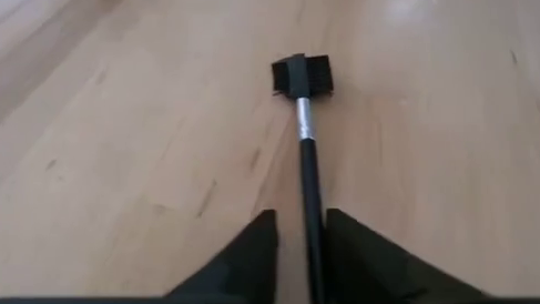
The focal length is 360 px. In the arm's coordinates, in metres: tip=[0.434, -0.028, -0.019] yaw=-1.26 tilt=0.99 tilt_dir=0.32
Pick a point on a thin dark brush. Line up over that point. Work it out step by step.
Thin dark brush: at (304, 153)
Where the gripper would land: (304, 229)
Offset right in the image: about 0.000 m
Offset up in the image: about 0.012 m
Image right, in the arm's axes = (cos(yaw), sin(yaw)) = (cos(-1.26), sin(-1.26)) = (0.306, -0.952)
Image up, in the arm's axes = (-sin(yaw), cos(yaw)) = (0.952, 0.306)
Move = offset right * image right + offset up * image up = 0.000 * (0.306, -0.952) + 0.012 * (0.952, 0.306) = (0.011, 0.004) m
New position = tip + move = (0.434, -0.028) + (0.011, 0.004) = (0.445, -0.024) m
Length of the move = sqrt(0.011^2 + 0.004^2) = 0.012 m
Lined up already (within 0.02 m)? 0.012 < 0.02, so yes
